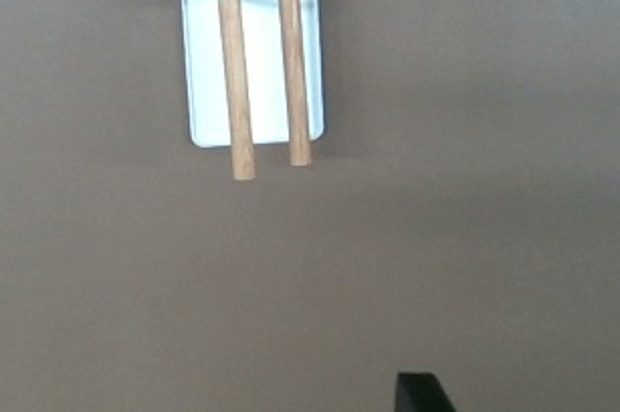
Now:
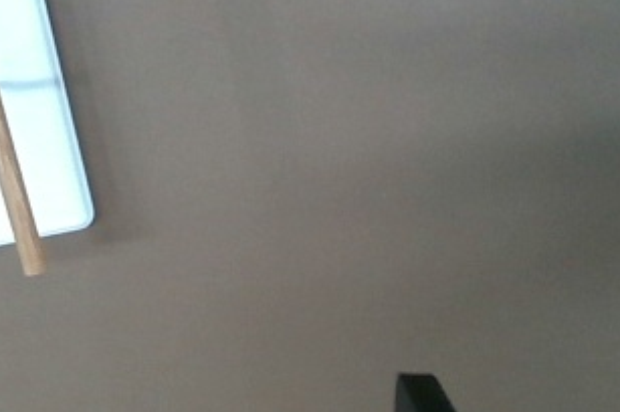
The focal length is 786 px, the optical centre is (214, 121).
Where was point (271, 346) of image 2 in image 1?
[457, 271]
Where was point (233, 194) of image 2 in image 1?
[448, 129]
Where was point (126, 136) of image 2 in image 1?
[362, 63]
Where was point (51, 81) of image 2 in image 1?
[308, 5]
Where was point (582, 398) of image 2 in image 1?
out of view
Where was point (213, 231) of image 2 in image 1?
[424, 160]
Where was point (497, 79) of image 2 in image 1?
out of view
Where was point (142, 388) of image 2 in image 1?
[335, 294]
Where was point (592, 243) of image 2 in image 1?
out of view
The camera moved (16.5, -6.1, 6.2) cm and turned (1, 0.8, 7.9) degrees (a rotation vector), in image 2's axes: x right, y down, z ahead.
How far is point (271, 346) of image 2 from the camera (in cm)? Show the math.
Match in image 1: (457, 271)
Lens distortion: small
Without the rotation = (457, 271) rotated by (-1, -0.8, -7.9) degrees = (465, 250)
Disparity in x = 465 - 271 = 194 px
Pixels from centre = 465 - 214 = 251 px
Depth = (focal length * move right - pixels from centre * move ahead) / disparity = (786 * 16.5 - 251 * 6.2) / 194 = (12969 - 1556.2) / 194 = 11412.8 / 194 = 58.8 cm
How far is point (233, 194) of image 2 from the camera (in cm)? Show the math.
Match in image 1: (448, 129)
Lens distortion: small
Without the rotation = (448, 129) rotated by (-1, -0.8, -7.9) degrees = (436, 111)
Disparity in x = 436 - 233 = 203 px
Pixels from centre = 436 - 214 = 222 px
Depth = (focal length * move right - pixels from centre * move ahead) / disparity = (786 * 16.5 - 222 * 6.2) / 203 = (12969 - 1376.4) / 203 = 11592.6 / 203 = 57.1 cm
